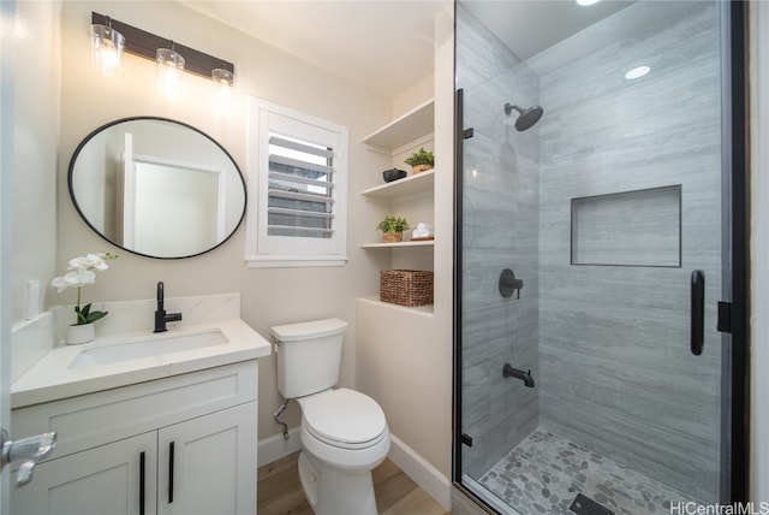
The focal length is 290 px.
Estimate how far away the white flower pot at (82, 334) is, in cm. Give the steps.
Opposite edges: (66, 334), (95, 334)
Actual size ≈ 11.6 cm
Size in pixels = 95 − 66 = 29 px
Distance = focal length × actual size ÷ size in pixels = 290 × 11.6 ÷ 29 = 116.0 cm
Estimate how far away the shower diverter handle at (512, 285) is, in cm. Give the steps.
Opposite edges: (509, 268), (509, 298)
Actual size ≈ 17.4 cm
Size in pixels = 298 − 268 = 30 px
Distance = focal length × actual size ÷ size in pixels = 290 × 17.4 ÷ 30 = 168.2 cm
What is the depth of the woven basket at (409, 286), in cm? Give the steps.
Opposite edges: (379, 288), (433, 288)
Actual size ≈ 33.2 cm
Size in pixels = 433 − 379 = 54 px
Distance = focal length × actual size ÷ size in pixels = 290 × 33.2 ÷ 54 = 178.3 cm
